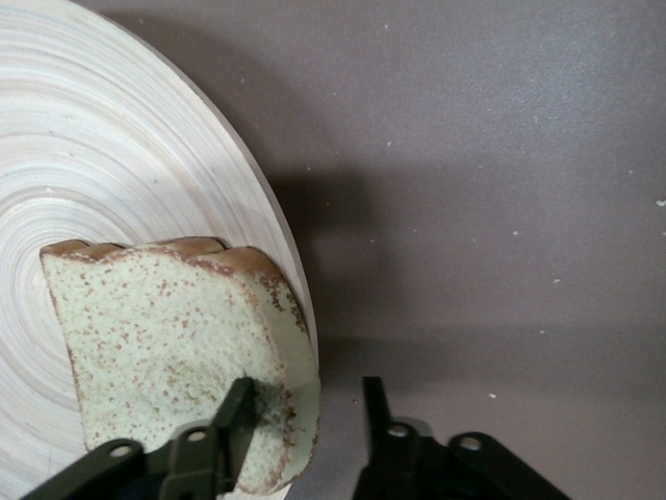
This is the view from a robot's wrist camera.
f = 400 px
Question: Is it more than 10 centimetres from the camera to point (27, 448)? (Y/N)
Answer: Y

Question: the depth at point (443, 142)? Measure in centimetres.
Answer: 16.7 centimetres

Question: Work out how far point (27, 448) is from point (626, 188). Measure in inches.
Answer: 14.0 inches

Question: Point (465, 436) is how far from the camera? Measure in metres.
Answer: 0.110 metres

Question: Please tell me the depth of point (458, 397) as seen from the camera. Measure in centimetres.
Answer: 19.2 centimetres

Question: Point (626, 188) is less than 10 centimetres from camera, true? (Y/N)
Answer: N

